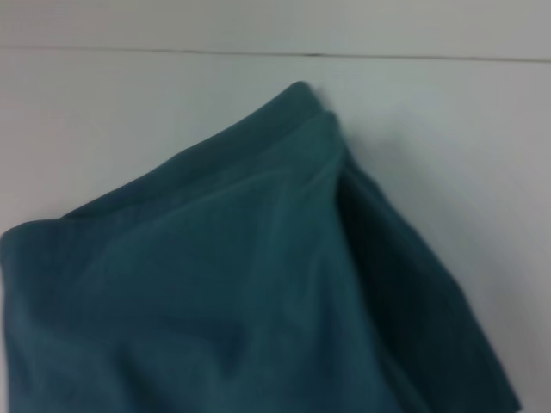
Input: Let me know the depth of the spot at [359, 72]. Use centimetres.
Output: About 37.7cm from the camera.
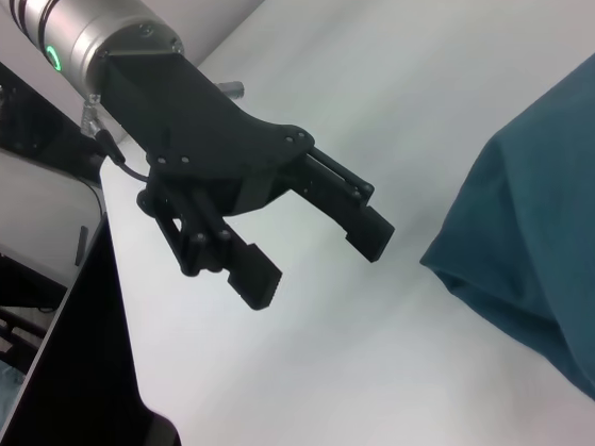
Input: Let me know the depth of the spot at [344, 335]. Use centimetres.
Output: About 38.3cm from the camera.
